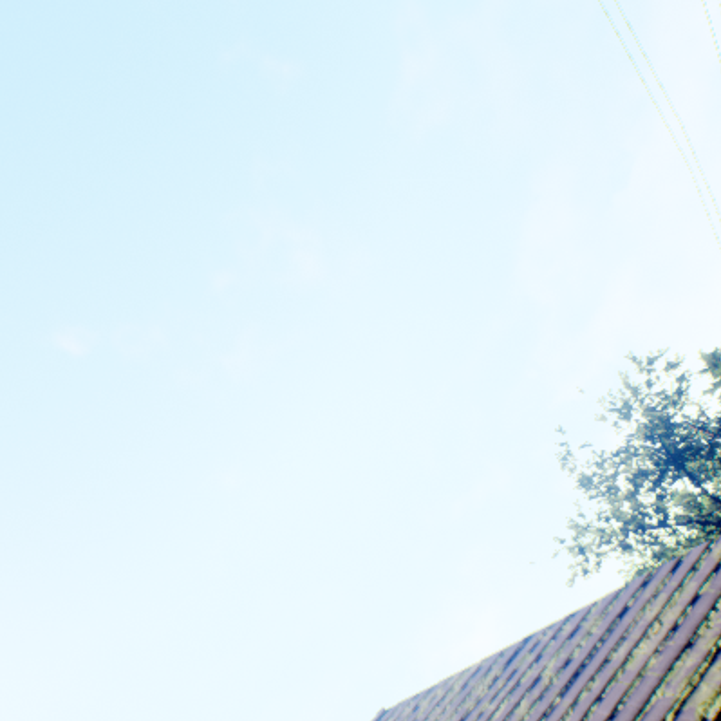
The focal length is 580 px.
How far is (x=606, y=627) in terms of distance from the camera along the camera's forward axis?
7.21 metres

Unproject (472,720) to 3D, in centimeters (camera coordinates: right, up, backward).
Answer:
(160, -516, -765)

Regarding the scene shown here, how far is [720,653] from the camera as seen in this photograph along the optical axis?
5.42 metres

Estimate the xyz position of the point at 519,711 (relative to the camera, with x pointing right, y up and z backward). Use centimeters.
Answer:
(207, -458, -701)

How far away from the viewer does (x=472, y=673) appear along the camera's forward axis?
888cm

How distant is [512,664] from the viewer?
8.18 meters

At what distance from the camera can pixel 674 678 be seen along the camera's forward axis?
5551 millimetres

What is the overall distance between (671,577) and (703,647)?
1.56 metres

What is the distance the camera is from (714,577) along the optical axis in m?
6.50

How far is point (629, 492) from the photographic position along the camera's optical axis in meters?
43.1

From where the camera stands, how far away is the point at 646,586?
7368 millimetres

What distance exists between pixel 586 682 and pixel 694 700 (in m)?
1.61

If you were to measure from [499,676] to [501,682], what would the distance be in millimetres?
174

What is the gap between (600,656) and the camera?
6.76 m

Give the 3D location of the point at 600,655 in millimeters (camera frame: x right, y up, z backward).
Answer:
(2955, -3661, -6785)
